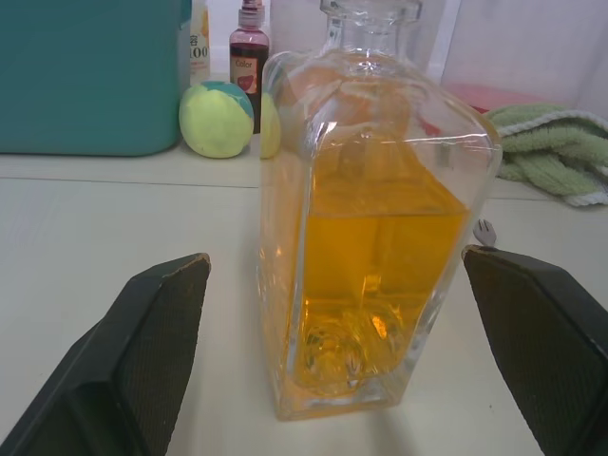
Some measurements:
Prompt: Please tell me the depth of the bottle located at x=370, y=247 as seen from the camera.
1) 1.2 inches 2) 4.2 inches 3) 2.2 inches 4) 7.9 inches
Response: 2)

Prompt: Compare the depth of the point at x=426, y=251 and the point at x=593, y=309; which is closer to the camera?
1) the point at x=593, y=309 2) the point at x=426, y=251
Response: 1)

Prompt: what depth is the point at x=582, y=355 at
1) 2.4 inches 2) 4.3 inches 3) 7.8 inches 4) 14.1 inches
Response: 1)

Prompt: What's the camera depth reading for the point at x=249, y=38?
1) 27.0 inches 2) 13.9 inches 3) 7.2 inches 4) 52.5 inches
Response: 2)

Prompt: I'm wondering how far the bottle located at x=370, y=247 is from the point at x=249, y=38.
1) 4.5 inches 2) 8.9 inches 3) 6.3 inches 4) 12.4 inches
Response: 4)

Prompt: Determine whether the point at x=64, y=189 is positioned at a distance of less than 7 inches from the camera.
1) Yes 2) No
Response: 2)

